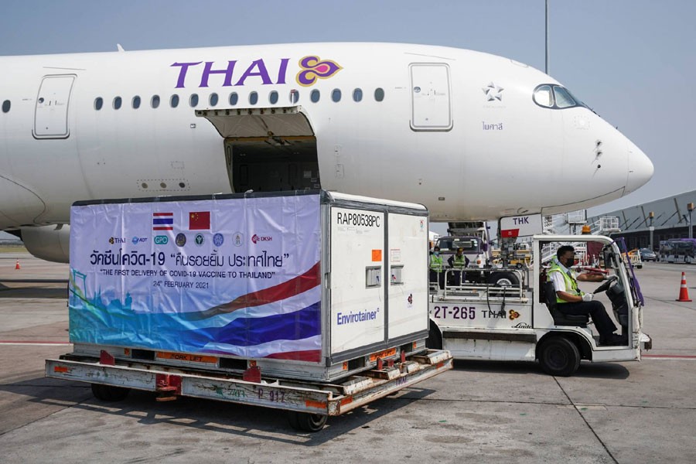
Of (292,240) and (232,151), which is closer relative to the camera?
(292,240)

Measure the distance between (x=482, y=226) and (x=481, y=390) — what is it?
27.3ft

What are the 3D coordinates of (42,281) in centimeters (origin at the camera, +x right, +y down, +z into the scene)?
(-1365, 219, 3030)

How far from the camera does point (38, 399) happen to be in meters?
8.13

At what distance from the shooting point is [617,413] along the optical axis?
737cm

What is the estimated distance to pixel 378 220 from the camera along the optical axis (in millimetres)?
7375

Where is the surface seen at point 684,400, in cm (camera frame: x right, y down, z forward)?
(397, 198, 800)

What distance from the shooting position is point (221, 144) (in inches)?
593

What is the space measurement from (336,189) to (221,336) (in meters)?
8.31

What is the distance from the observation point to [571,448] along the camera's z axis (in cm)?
608

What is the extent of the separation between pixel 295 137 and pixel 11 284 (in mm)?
17991

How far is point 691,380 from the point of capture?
912 centimetres

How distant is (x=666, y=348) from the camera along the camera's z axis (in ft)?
38.5

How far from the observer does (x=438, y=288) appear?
34.3 feet

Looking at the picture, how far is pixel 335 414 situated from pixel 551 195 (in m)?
9.37

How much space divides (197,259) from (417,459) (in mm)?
3241

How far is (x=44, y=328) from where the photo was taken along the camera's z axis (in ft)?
46.6

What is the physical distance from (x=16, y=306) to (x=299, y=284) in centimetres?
1466

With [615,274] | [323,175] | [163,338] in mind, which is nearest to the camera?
[163,338]

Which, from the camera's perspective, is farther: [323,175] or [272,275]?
[323,175]

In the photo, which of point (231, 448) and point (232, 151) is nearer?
point (231, 448)

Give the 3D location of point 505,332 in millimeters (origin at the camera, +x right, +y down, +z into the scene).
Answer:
(2229, 1418, 9617)

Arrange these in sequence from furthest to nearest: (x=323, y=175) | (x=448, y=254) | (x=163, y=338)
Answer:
(x=448, y=254), (x=323, y=175), (x=163, y=338)
